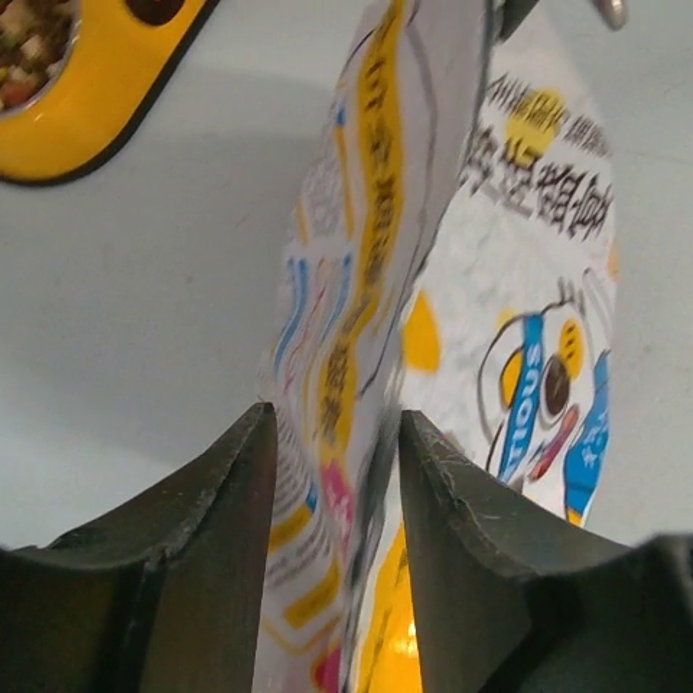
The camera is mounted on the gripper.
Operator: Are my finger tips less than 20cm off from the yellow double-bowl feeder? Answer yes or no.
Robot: No.
